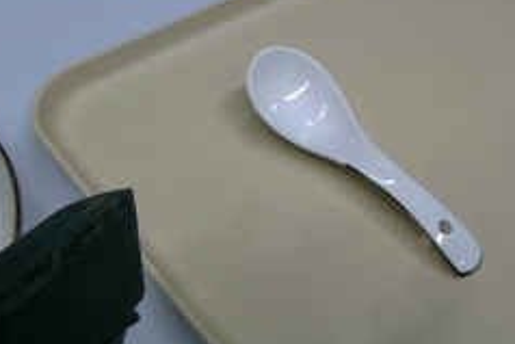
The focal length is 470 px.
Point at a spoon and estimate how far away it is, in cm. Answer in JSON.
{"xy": [295, 96], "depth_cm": 22.3}
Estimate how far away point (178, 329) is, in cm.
17.1
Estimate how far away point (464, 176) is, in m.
0.224
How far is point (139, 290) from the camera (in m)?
0.084
